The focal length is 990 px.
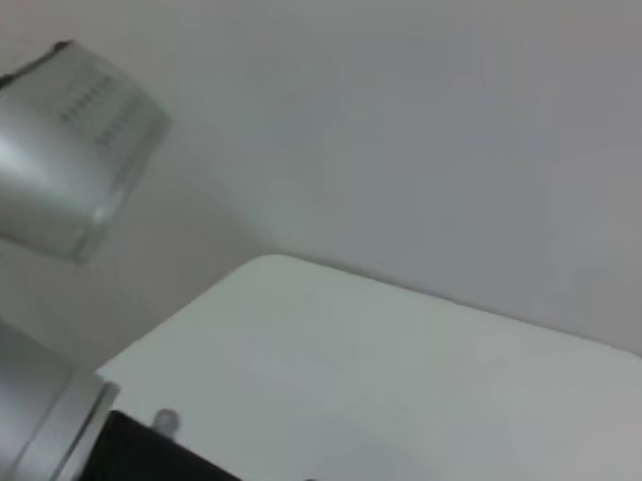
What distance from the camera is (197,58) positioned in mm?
652

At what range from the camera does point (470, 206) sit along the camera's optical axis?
0.551 meters

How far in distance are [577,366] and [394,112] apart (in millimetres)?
169

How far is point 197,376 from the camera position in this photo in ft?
2.234

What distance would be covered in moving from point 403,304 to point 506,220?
0.138m

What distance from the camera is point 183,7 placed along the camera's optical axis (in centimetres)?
62.6

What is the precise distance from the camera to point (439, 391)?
1.885ft

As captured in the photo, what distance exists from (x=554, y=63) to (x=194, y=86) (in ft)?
0.990

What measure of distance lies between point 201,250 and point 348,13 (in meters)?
0.364

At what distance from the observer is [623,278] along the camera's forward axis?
19.72 inches

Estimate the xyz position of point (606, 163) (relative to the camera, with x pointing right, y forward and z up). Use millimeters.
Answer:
(128, 461, 35)

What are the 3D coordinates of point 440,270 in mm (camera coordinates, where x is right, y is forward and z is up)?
(73, 611, -18)

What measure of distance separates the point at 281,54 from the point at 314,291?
0.651 feet

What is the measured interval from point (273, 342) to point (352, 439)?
13.4 centimetres

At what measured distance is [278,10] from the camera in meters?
0.559

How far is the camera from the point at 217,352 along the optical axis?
700mm

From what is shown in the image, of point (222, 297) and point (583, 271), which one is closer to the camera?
point (583, 271)

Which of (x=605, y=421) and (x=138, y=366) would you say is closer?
(x=605, y=421)

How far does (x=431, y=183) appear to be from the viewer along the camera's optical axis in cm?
56.2

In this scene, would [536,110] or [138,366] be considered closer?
[536,110]

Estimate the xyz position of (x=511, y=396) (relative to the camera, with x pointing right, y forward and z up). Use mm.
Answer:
(103, 549, -85)
